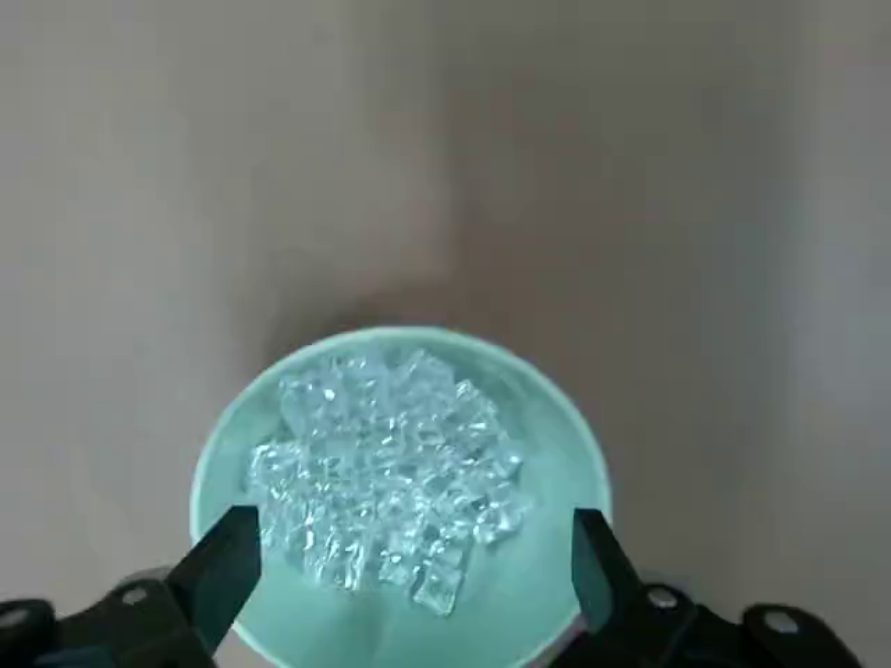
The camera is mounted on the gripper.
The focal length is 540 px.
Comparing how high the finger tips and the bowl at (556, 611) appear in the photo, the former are higher.
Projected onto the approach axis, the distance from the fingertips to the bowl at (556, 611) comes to 0.8 inches.
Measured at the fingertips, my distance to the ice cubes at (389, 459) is 2.1 inches.
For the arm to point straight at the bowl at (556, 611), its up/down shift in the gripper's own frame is 1.7 inches down.
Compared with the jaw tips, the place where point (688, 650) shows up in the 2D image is lower.
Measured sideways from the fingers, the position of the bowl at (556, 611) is 1.7 inches right.
